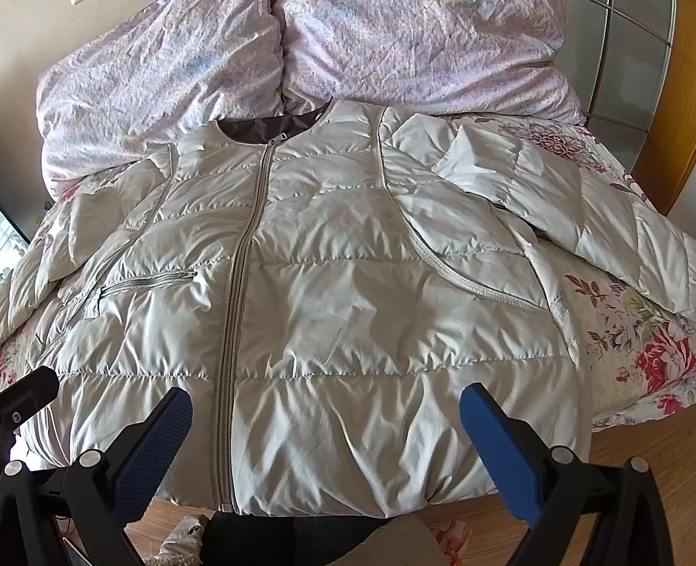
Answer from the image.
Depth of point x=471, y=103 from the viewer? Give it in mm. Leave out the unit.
454

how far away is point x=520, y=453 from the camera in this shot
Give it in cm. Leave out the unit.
6.6

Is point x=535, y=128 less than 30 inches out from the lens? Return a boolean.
true

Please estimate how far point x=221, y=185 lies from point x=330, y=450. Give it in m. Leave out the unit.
0.327

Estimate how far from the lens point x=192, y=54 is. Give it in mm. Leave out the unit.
405

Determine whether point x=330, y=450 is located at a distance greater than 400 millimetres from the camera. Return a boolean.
false

